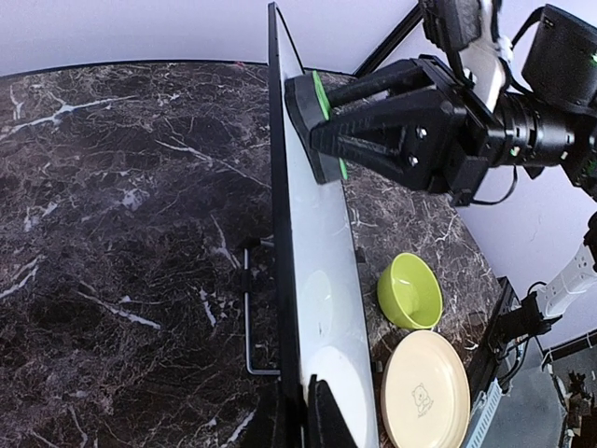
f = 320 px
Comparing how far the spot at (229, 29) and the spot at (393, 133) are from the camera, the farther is the spot at (229, 29).
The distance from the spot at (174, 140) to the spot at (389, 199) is 0.395 m.
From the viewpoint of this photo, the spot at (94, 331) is 0.237 m away.
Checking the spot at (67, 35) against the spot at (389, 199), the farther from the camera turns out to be the spot at (389, 199).
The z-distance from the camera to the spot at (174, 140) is 0.389 m.
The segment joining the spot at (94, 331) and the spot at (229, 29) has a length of 0.529 m.
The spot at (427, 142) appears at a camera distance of 0.173 m.
